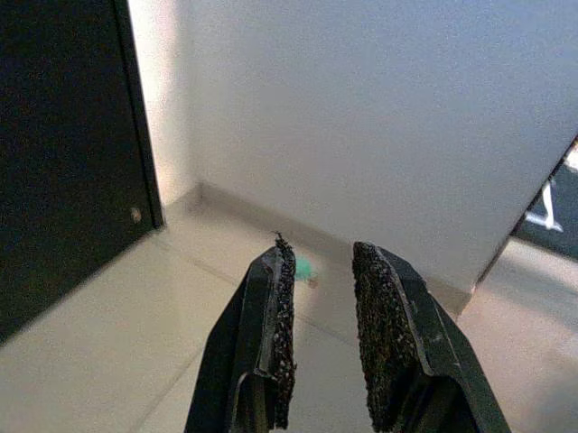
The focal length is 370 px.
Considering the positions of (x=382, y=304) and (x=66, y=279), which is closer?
(x=382, y=304)

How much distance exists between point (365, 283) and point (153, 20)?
1.000 m

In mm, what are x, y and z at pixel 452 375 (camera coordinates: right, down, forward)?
(29, 29, 64)

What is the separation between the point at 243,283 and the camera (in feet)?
0.288

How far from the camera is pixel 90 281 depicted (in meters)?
1.015

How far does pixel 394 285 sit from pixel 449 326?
1.4cm

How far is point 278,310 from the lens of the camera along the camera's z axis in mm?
79

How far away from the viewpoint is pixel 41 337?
896mm

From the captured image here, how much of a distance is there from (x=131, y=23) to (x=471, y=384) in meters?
0.984

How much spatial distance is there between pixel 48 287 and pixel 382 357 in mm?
1040

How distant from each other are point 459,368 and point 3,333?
1077 millimetres

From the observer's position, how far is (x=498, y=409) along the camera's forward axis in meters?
0.062

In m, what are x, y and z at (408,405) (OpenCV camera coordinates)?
(0.023, 0.037, 0.070)

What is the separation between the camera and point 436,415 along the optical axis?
6.7 centimetres

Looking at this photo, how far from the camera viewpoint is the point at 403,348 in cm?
7.0

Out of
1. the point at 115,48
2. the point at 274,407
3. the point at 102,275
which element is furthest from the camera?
the point at 102,275

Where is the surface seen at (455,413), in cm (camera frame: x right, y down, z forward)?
(2.9, 3.6, 6.4)

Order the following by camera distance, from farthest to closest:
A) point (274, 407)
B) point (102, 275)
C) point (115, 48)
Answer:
point (102, 275)
point (115, 48)
point (274, 407)

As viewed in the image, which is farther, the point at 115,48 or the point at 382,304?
the point at 115,48

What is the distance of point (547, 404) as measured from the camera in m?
0.869

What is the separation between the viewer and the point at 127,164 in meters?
0.972

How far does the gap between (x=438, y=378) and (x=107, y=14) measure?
949 mm

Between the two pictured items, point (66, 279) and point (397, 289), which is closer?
point (397, 289)
